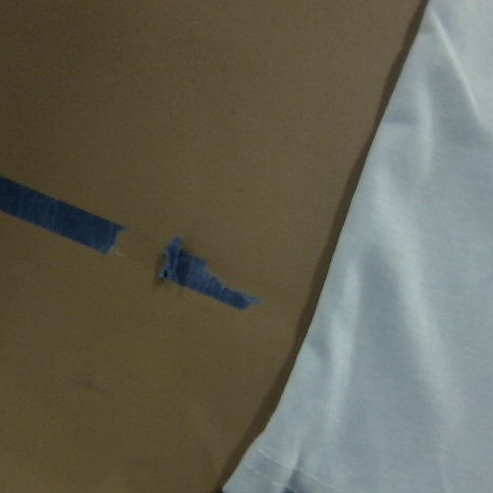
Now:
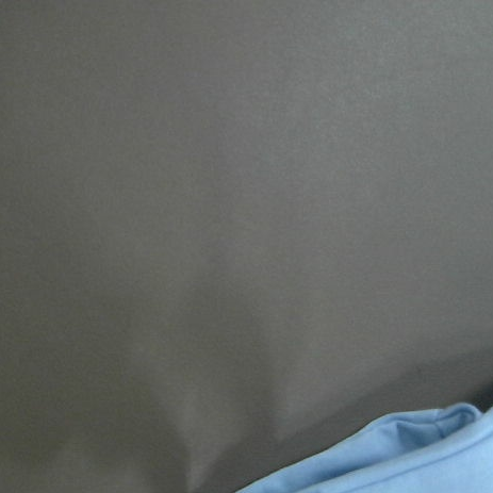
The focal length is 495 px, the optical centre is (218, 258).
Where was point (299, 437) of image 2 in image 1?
out of view
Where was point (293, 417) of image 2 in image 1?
out of view
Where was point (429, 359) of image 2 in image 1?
out of view
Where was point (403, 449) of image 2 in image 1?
out of view
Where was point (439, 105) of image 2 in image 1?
out of view
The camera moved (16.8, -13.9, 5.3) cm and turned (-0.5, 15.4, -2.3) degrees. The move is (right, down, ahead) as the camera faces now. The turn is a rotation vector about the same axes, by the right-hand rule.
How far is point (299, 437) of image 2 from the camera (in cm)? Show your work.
Same point in image 1: out of view, so can't triangulate
Estimated depth ≈ 17.4 cm
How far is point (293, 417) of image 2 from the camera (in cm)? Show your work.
Same point in image 1: out of view, so can't triangulate
Estimated depth ≈ 17.4 cm
